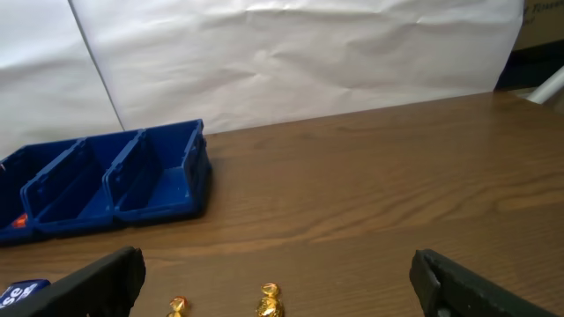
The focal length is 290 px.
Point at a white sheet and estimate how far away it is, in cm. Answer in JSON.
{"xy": [291, 53], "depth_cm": 54.5}
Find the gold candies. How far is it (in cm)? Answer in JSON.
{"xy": [268, 302], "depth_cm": 25.9}
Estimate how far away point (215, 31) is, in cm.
51.4
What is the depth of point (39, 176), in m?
0.366
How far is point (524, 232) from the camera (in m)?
0.295
